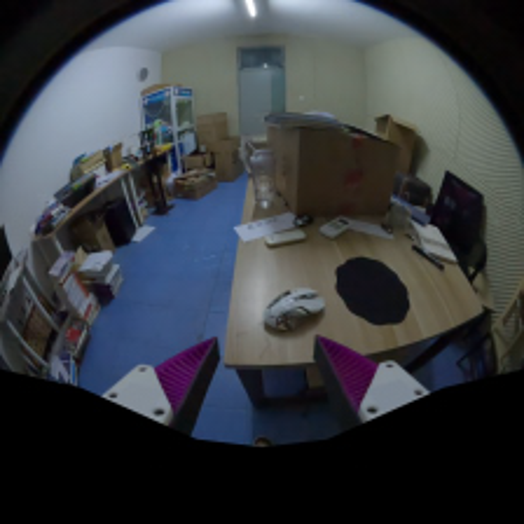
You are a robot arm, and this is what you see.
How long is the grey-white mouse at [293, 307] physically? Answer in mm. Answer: My estimate is 120 millimeters.
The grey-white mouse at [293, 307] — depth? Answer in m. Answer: I'd say 0.365 meters.
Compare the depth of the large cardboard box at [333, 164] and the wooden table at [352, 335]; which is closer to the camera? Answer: Closer: the wooden table
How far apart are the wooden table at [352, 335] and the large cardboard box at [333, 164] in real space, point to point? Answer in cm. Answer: My estimate is 50.5 centimeters.
